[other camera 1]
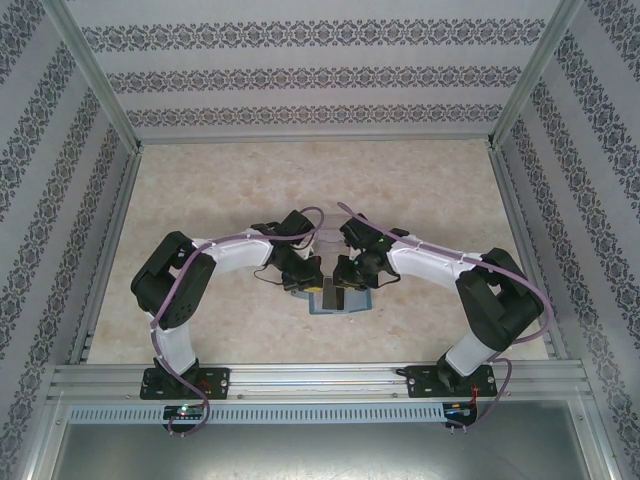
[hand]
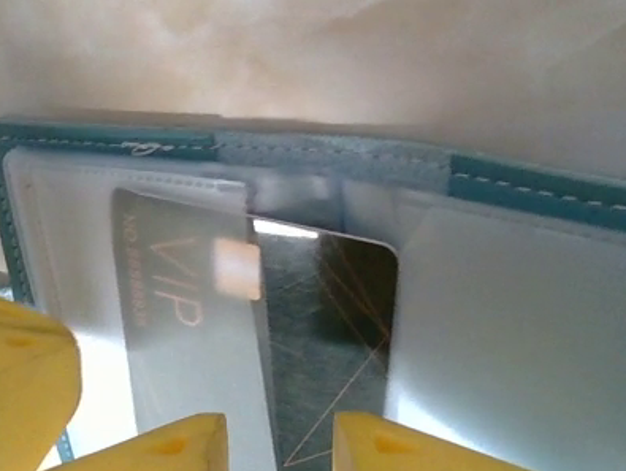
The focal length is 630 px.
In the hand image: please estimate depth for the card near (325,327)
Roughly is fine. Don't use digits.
eleven centimetres
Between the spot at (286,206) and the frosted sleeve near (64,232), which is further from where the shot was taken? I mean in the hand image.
the frosted sleeve near (64,232)
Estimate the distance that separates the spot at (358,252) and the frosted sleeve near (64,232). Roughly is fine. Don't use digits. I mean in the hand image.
six centimetres
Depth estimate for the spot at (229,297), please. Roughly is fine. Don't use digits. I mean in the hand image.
eleven centimetres
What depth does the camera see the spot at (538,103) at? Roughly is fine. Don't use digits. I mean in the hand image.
nine centimetres
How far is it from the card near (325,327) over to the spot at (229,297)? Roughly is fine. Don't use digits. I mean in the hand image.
two centimetres
